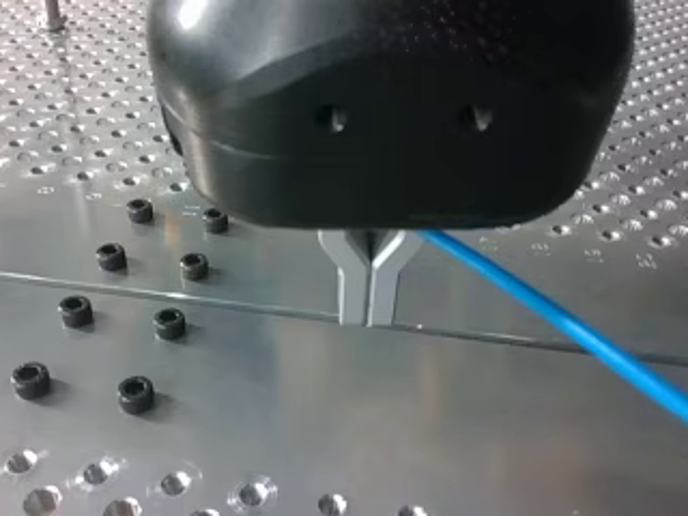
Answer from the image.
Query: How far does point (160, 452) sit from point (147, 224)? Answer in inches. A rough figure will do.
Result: 4 inches.
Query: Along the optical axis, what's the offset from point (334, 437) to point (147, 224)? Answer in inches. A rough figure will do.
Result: 3 inches.
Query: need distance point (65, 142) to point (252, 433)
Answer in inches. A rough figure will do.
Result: 7 inches.
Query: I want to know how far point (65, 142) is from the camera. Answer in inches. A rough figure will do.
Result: 12 inches.
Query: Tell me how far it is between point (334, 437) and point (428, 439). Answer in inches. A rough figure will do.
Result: 1 inch.
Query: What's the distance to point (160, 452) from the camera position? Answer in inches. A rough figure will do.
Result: 7 inches.
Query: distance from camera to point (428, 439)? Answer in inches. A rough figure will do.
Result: 7 inches.
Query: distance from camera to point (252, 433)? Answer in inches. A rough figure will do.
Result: 7 inches.
